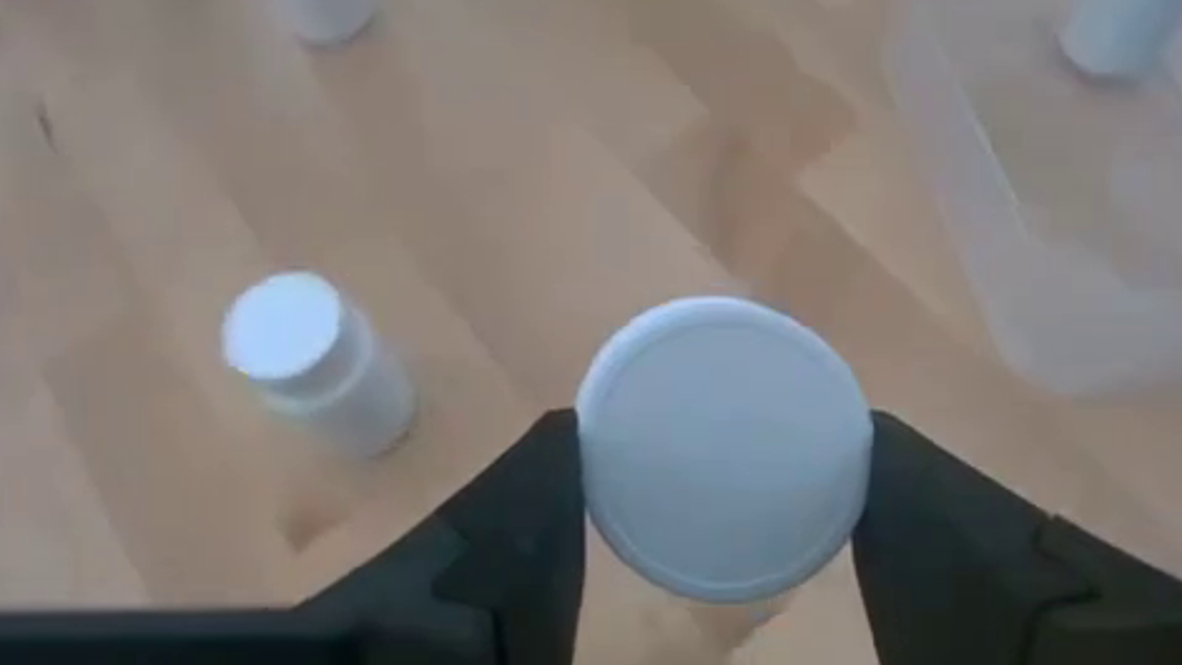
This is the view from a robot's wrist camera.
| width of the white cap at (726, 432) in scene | 0.034 metres |
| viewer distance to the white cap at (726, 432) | 0.098 metres |
